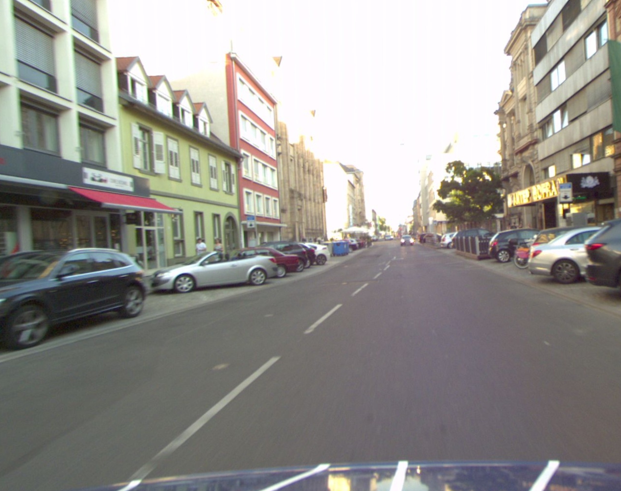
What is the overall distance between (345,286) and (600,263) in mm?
9078

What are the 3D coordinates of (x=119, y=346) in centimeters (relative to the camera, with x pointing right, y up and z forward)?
(-326, -180, 893)

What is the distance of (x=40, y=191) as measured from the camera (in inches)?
600

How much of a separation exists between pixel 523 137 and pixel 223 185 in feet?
79.3

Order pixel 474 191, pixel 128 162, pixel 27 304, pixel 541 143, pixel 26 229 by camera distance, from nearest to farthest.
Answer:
pixel 27 304 < pixel 26 229 < pixel 128 162 < pixel 541 143 < pixel 474 191

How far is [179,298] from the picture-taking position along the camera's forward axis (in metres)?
15.7

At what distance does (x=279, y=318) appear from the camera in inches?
393

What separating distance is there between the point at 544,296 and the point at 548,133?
981 inches

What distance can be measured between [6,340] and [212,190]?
22.9 meters

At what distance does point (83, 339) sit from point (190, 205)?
18.3 m

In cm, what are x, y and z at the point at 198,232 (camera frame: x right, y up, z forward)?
(-632, 83, 2911)

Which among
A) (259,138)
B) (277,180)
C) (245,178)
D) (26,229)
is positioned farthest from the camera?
(277,180)

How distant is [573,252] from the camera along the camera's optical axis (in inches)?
406

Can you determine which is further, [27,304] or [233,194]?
[233,194]

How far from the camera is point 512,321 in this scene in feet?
24.9

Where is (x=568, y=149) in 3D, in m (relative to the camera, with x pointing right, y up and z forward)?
(16.87, 6.27, 26.16)

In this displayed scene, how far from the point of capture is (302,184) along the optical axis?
5811 centimetres

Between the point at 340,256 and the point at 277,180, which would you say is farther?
the point at 277,180

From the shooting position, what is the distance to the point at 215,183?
31097 mm

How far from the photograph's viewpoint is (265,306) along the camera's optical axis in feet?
40.4

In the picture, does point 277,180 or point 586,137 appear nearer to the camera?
point 586,137

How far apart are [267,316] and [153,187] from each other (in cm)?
1290

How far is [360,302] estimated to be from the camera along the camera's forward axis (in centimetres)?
1131
